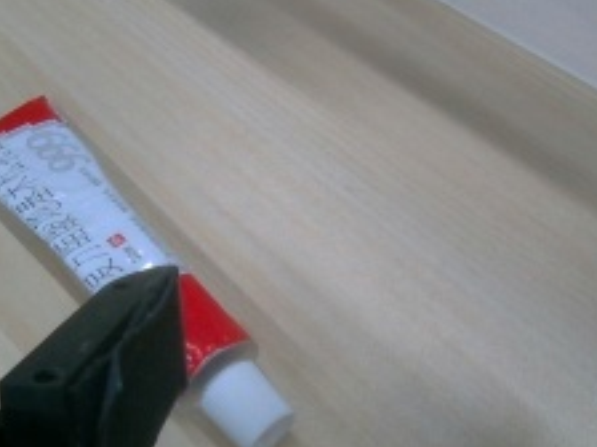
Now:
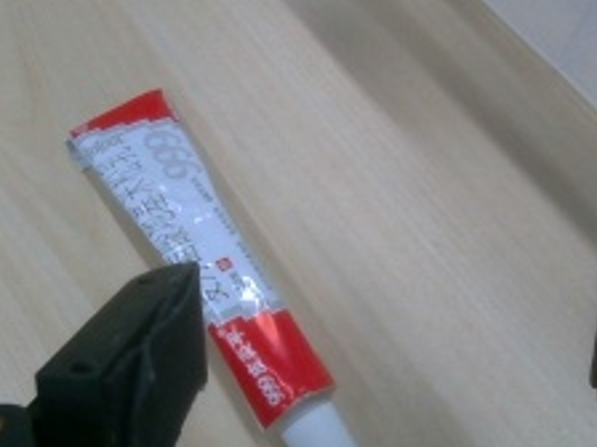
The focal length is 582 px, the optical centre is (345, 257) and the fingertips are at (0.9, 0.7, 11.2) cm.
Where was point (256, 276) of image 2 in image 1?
[152, 246]
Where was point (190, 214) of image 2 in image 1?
[78, 200]
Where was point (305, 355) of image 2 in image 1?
[212, 313]
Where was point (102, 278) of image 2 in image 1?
[0, 291]
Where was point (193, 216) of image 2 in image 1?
[81, 202]
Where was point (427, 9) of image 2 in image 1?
out of view
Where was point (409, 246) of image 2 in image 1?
[321, 195]
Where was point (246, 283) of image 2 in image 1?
[142, 255]
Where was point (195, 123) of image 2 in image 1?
[83, 121]
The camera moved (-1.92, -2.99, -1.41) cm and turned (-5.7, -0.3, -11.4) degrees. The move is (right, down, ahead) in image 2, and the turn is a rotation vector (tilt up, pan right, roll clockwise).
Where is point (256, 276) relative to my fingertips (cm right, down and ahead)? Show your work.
Same point in image 1: (152, 246)
Lens distortion: small
Corrected for the turn = (152, 246) rotated by (5.7, 0.3, 11.4) degrees = (165, 150)
Shift in y = 150 - 276 = -126 px
Pixels from centre = 150 - 257 = -107 px
Depth = (focal length * move down - pixels from centre * move ahead) / shift = (582 * (-2.99) - (-107) * (-1.41)) / (-126) = (-1740.18 - 150.87) / (-126) = -1891.05 / (-126) = 15.0 cm
Right of the camera = (x - centre x) * depth / focal length = (256 - 345) * 15.0 / 582 = -2.3 cm
Down from the camera = (y - centre y) * depth / focal length = (276 - 257) * 15.0 / 582 = 0.5 cm
From the fingertips = (right, down, depth) - fingertips = (-2.3, 0.5, 15.0) - (0.9, 0.7, 11.2) = (-3.2, -0.2, 3.8) cm
If I closed now, would that point be between the fingertips? no
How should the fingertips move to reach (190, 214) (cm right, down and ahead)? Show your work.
Same point in image 1: (78, 200)
Lens distortion: small
Corrected for the turn = (78, 200) rotated by (5.7, 0.3, 11.4) degrees = (99, 89)
Shift in y = 89 - 214 = -125 px
Pixels from centre = 89 - 257 = -168 px
Depth = (focal length * move down - pixels from centre * move ahead) / shift = (582 * (-2.99) - (-168) * (-1.41)) / (-125) = (-1740.18 - 236.88) / (-125) = -1977.06 / (-125) = 15.8 cm
Right of the camera = (x - centre x) * depth / focal length = (190 - 345) * 15.8 / 582 = -4.2 cm
Down from the camera = (y - centre y) * depth / focal length = (214 - 257) * 15.8 / 582 = -1.2 cm
From the fingertips = (right, down, depth) - fingertips = (-4.2, -1.2, 15.8) - (0.9, 0.7, 11.2) = (-5.1, -1.9, 4.6) cm
If I closed now, would that point be between the fingertips? no
